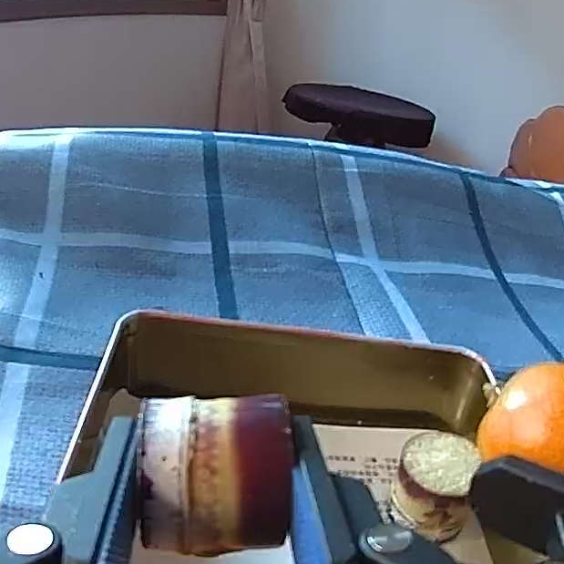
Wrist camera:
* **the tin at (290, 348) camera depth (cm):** 21.9
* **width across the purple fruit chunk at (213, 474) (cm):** 2.9
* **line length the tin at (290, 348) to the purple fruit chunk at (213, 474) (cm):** 12.4
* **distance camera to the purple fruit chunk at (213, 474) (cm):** 9.9
